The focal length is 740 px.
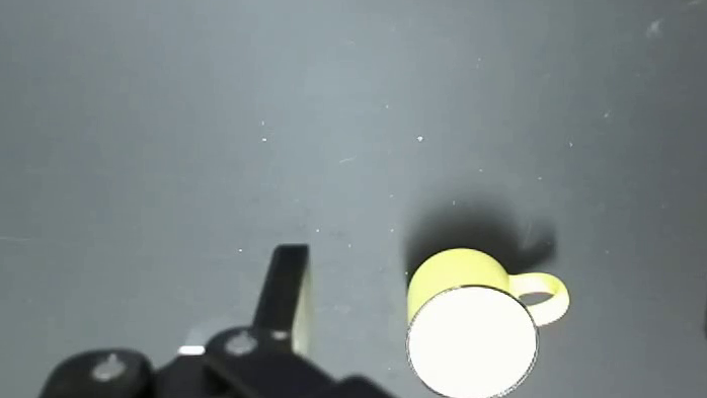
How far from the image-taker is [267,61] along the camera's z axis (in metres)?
0.562

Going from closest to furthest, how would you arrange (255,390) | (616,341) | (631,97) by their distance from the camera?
(255,390) → (631,97) → (616,341)

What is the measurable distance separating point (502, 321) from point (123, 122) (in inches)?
12.77

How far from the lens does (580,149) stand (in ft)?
1.903

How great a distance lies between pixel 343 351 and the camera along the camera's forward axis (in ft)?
2.102

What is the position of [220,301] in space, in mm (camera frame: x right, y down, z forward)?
(-111, 86, 628)

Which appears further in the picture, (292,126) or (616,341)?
(616,341)

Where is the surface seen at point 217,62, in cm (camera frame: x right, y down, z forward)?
(-10.3, -10.3, 56.3)

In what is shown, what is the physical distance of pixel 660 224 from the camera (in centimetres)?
60.0

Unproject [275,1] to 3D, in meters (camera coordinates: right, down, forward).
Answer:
(-0.058, -0.146, 0.548)

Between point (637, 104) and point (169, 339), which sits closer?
point (637, 104)

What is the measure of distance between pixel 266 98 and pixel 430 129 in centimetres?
12.9

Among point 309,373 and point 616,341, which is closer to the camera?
point 309,373

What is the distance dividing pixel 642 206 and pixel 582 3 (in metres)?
0.171

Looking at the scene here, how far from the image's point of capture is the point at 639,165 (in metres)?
0.583

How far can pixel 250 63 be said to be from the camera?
56.3 centimetres

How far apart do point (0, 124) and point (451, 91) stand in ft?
1.142

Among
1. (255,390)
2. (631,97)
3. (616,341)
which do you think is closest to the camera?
(255,390)

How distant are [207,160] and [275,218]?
0.071 meters

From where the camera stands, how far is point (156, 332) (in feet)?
2.092

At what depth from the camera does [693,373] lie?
64.4 centimetres

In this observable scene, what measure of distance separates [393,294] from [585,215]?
171mm

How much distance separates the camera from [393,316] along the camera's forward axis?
629 millimetres
